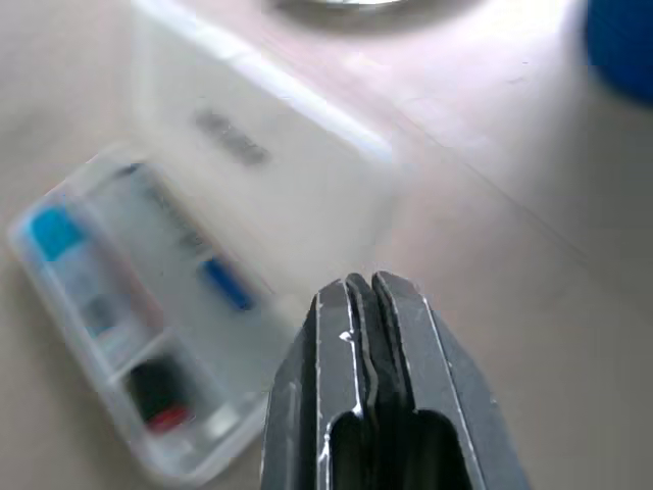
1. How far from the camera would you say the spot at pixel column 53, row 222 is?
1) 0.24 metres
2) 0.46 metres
1
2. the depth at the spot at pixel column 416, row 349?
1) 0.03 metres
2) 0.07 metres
2
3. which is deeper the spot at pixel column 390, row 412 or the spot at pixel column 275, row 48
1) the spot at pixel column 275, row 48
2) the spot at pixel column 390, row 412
1
